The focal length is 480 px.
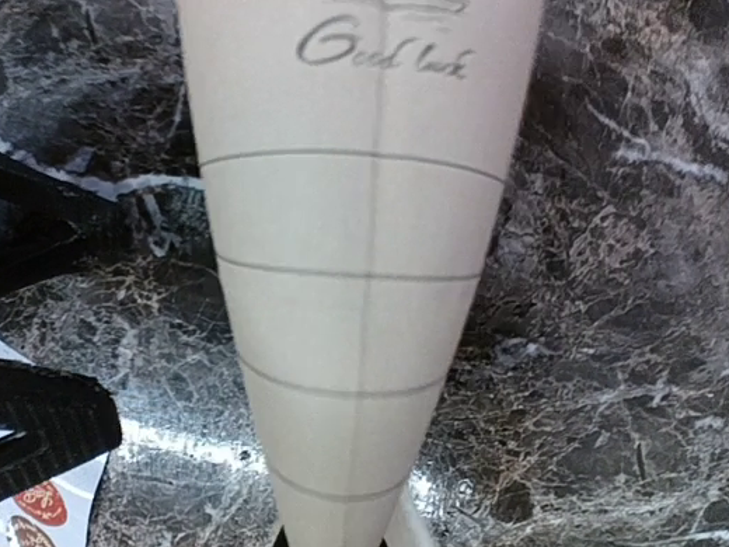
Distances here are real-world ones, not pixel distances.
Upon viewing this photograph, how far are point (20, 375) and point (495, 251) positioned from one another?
4.85 inches

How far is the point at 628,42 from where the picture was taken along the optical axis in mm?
130

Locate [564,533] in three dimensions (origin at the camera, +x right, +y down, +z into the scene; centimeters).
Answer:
(7.4, 9.4, 14.8)

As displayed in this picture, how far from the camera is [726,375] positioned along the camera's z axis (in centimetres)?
14.0

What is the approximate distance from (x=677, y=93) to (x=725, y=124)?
0.076ft

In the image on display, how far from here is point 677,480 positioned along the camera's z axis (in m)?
0.145

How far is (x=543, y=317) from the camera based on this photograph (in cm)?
14.0

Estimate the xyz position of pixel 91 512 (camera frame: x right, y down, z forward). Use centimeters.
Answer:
(-10.6, 9.6, 15.3)

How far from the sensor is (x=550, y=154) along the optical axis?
0.135 metres

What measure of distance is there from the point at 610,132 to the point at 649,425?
99mm

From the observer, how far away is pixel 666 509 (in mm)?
146

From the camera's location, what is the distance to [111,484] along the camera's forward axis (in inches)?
5.95

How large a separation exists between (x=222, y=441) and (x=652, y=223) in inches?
6.16

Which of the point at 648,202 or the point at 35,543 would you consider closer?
the point at 648,202

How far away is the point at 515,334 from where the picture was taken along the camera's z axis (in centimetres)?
14.1
